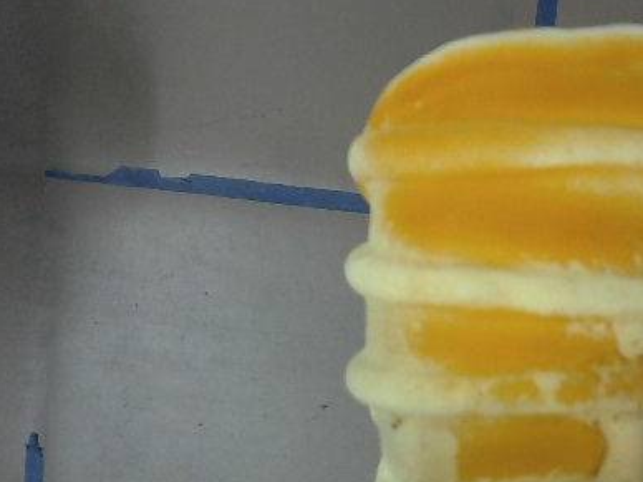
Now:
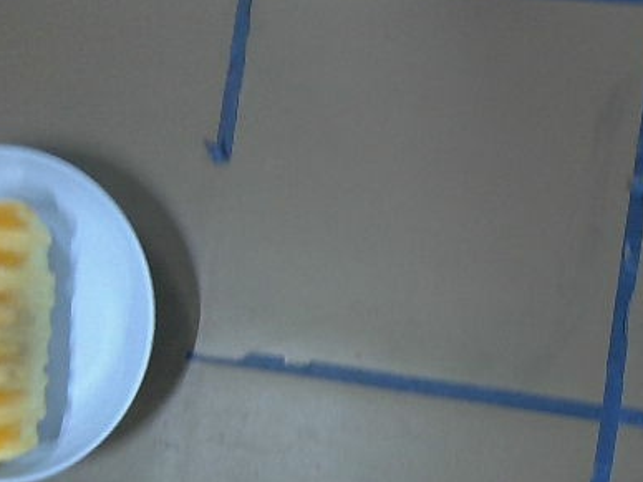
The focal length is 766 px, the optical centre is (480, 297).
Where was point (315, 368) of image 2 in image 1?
[196, 184]
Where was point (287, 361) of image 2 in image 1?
[163, 176]
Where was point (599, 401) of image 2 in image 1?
hidden
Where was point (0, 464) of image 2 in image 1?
out of view
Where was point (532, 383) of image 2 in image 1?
hidden
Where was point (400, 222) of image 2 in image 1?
[284, 13]
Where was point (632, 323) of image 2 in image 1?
hidden
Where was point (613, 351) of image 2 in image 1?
hidden
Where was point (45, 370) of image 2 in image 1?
out of view
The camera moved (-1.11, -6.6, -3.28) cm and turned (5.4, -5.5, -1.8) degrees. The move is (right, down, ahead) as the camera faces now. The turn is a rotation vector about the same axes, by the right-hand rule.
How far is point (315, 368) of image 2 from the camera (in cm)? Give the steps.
Match in image 1: (196, 184)
Lens distortion: small
Corrected for the turn = (196, 184) rotated by (-5.4, 5.5, 1.8) degrees = (282, 252)
Disparity in y = 252 - 368 = -116 px
Pixels from centre = 252 - 297 = -45 px
Depth = (focal length * move down - pixels from centre * move ahead) / disparity = (766 * (-6.6) - (-45) * (-3.28)) / (-116) = (-5055.6 - 147.6) / (-116) = -5203.2 / (-116) = 44.9 cm
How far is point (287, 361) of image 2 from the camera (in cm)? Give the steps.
Match in image 1: (163, 176)
Lens distortion: small
Corrected for the turn = (163, 176) rotated by (-5.4, 5.5, 1.8) degrees = (252, 244)
Disparity in y = 244 - 361 = -117 px
Pixels from centre = 244 - 297 = -53 px
Depth = (focal length * move down - pixels from centre * move ahead) / disparity = (766 * (-6.6) - (-53) * (-3.28)) / (-117) = (-5055.6 - 173.84) / (-117) = -5229.44 / (-117) = 44.7 cm
